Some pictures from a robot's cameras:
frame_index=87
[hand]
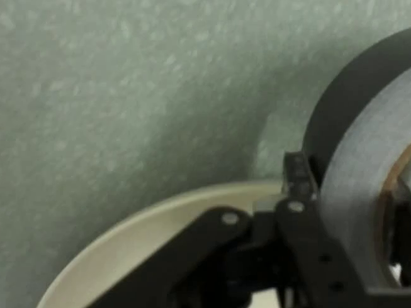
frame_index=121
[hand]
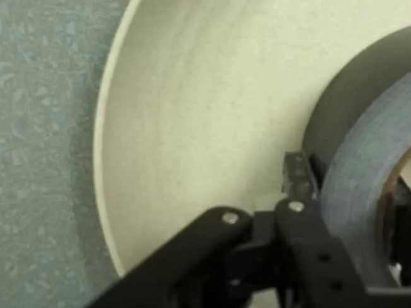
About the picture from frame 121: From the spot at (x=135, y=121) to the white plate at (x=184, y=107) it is 2.2 cm.
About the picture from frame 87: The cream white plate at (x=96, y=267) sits 25.4 cm from the camera.
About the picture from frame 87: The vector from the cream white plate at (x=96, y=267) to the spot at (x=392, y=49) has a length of 18.6 cm.
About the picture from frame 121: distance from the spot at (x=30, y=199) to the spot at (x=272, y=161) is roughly 10.2 cm
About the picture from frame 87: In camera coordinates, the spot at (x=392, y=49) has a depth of 14.5 cm.
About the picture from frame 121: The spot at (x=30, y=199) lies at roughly 20.2 cm from the camera.
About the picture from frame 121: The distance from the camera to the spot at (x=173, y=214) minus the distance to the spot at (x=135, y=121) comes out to 2.5 cm.
